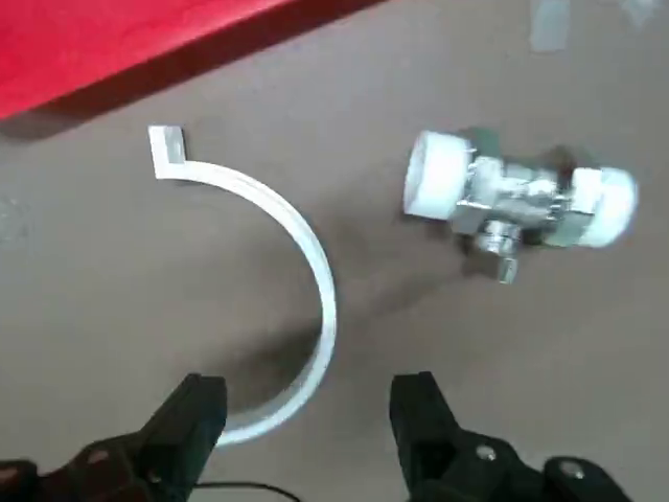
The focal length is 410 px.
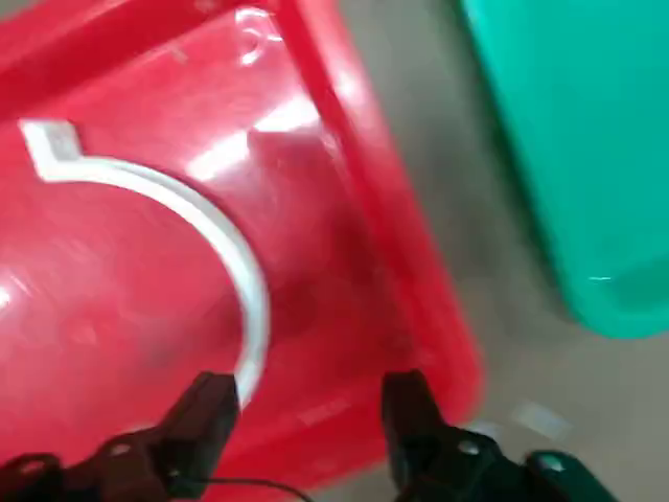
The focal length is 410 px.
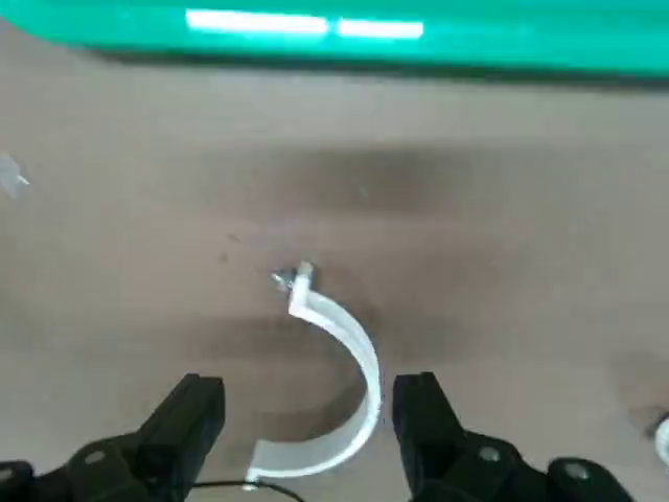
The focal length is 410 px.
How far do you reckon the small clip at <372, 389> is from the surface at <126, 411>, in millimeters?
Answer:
I get 158 mm.
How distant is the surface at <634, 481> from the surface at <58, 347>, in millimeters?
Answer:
Close to 362 mm.
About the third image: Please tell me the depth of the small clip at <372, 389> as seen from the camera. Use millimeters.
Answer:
The camera is 212 mm from the small clip at <372, 389>.
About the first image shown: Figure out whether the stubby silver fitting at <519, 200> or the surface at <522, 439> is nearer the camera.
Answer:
Looks like the stubby silver fitting at <519, 200>.
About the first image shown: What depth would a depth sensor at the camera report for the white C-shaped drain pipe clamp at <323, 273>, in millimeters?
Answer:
It's about 223 mm away.
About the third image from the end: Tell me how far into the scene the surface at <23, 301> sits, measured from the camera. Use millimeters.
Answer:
Somewhere near 236 mm.
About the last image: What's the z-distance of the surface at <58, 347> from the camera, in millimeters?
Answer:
236 mm or so.
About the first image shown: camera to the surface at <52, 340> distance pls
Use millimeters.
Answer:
Estimated at 242 mm.
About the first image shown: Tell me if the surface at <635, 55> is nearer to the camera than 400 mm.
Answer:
Yes.
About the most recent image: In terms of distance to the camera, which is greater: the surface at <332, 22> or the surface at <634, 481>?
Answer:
Farther: the surface at <634, 481>
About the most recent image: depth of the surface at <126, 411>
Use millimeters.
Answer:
Somewhere near 251 mm.
